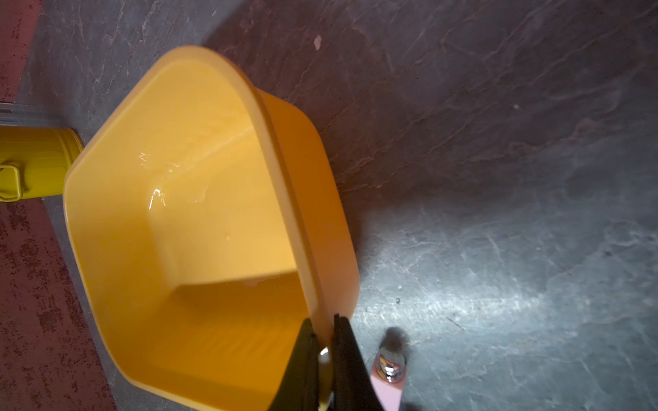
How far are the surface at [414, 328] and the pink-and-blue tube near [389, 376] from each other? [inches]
1.2 in

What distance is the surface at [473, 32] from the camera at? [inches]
4.3 in

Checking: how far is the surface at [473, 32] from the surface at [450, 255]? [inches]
4.1 in

